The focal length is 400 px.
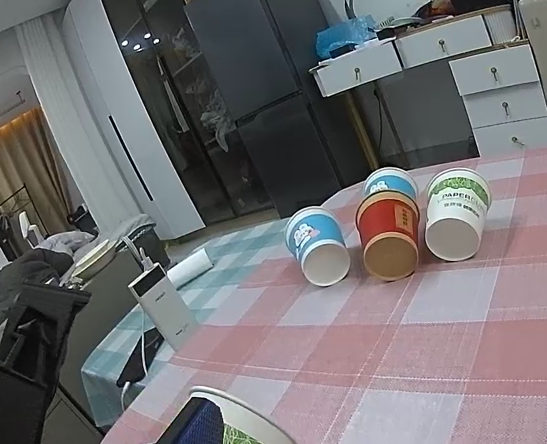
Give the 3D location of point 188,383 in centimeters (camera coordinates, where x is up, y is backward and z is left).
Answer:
(-16.6, -40.0, 9.8)

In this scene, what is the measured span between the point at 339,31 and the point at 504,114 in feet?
3.206

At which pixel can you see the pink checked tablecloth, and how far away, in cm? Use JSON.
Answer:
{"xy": [500, 364], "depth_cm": 22.3}

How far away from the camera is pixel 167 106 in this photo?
3.118 metres

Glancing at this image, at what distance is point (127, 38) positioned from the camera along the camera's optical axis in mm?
3035

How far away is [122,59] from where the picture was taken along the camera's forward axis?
10.362 feet

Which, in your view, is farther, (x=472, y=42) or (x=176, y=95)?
(x=176, y=95)

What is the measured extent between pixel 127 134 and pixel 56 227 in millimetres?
1499

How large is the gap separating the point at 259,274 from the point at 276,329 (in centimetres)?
15.6

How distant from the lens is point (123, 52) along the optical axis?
10.256 feet

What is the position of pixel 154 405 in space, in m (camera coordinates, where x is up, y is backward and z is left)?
(-0.190, -0.397, 0.141)

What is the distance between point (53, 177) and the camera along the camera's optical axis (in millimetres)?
4129

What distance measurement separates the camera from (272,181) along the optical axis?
2557mm

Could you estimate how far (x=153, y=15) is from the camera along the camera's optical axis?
277.5 cm

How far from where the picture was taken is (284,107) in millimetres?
2227

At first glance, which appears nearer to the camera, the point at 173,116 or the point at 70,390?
the point at 70,390

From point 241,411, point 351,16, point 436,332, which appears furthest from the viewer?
point 351,16

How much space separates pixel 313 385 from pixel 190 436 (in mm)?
235
